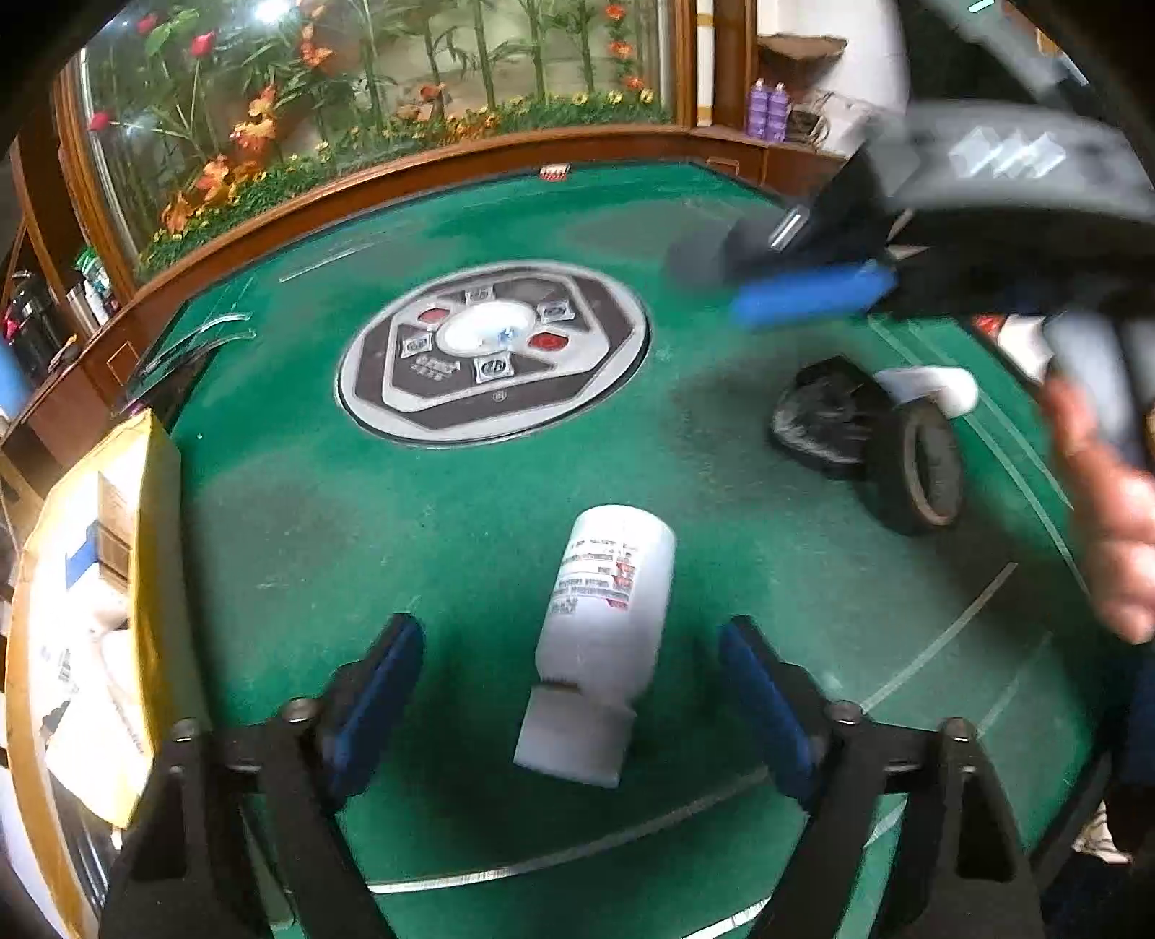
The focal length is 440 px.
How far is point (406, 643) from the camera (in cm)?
10.1
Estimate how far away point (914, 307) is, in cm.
11.5
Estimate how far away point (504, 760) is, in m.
0.119
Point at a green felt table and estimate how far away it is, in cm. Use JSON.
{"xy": [448, 535], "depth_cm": 16.9}
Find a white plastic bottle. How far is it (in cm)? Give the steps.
Position in the image: (607, 636)
Endpoints: (541, 628), (657, 659)
Size in the image = √((657 − 541)² + (659 − 628)²) = 120 px
True size ≈ 3.3 cm
Distance = focal length × true size ÷ size in the image = 440 × 3.3 ÷ 120 = 12.1 cm
